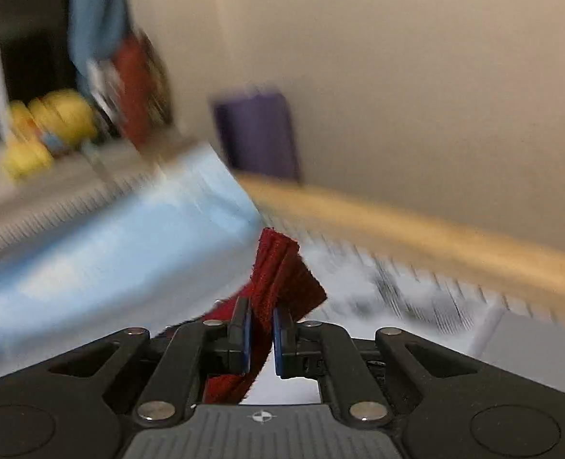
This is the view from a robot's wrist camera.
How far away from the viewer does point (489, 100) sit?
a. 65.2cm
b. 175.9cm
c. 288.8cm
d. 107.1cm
a. 65.2cm
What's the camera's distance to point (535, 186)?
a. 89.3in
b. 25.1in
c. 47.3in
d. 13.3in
b. 25.1in
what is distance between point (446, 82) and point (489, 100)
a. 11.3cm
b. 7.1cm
a. 11.3cm
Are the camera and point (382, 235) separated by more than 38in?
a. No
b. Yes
a. No
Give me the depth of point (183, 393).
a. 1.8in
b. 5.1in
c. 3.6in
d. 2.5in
d. 2.5in
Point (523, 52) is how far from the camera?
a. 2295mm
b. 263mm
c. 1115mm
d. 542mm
d. 542mm
